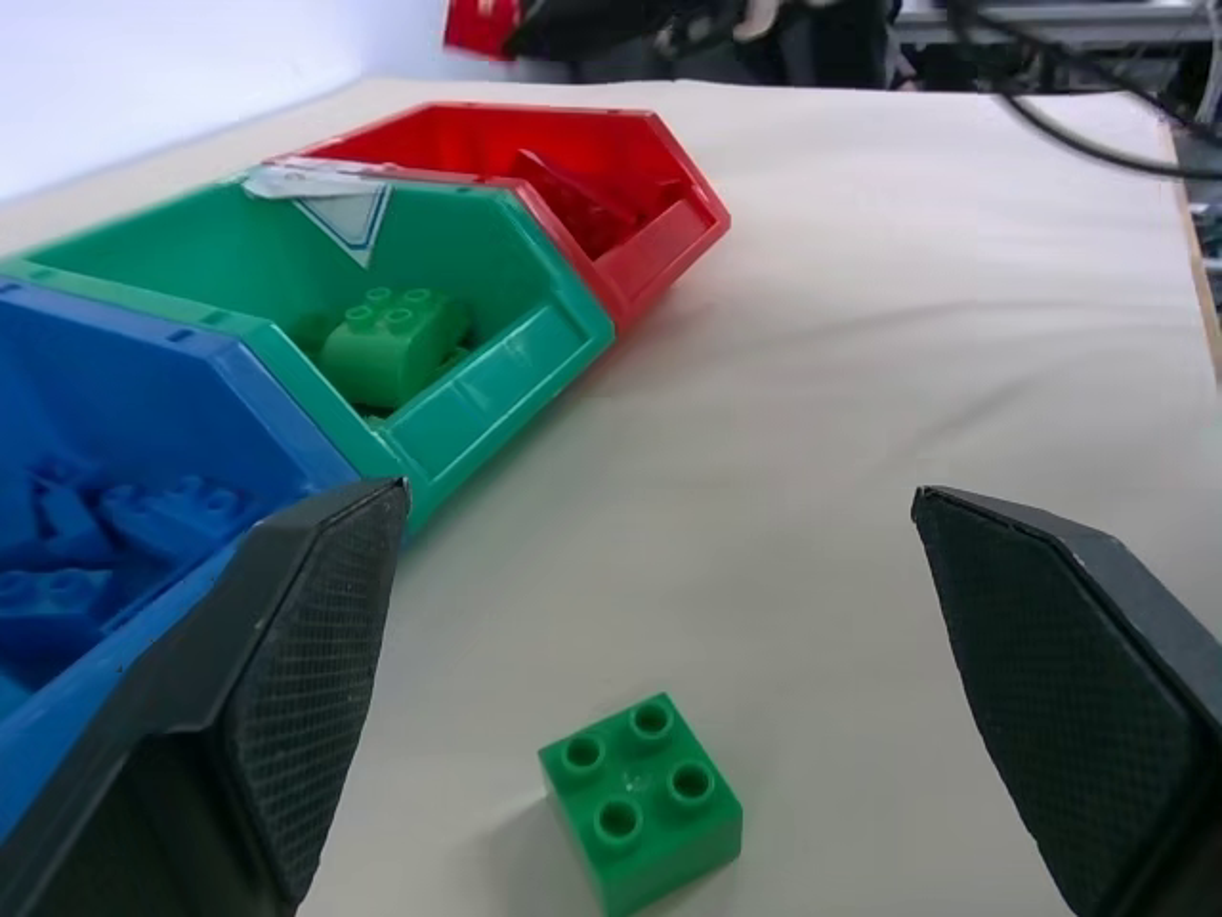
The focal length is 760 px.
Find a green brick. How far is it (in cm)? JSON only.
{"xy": [642, 793], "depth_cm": 14.8}
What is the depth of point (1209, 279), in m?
0.349
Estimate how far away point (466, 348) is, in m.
0.307
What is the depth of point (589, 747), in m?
0.156
